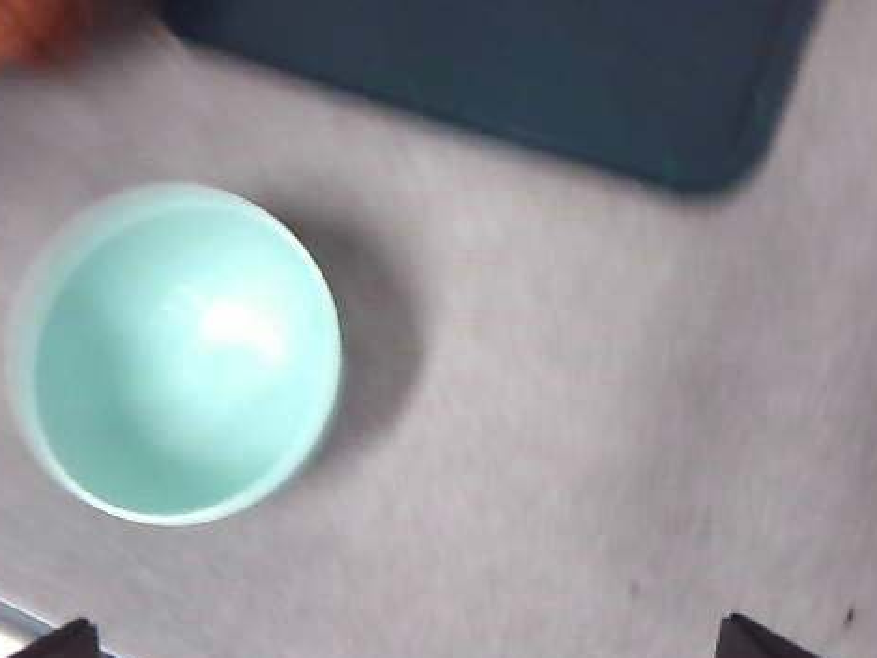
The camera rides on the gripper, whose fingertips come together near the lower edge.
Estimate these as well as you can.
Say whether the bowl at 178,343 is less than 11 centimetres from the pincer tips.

No.

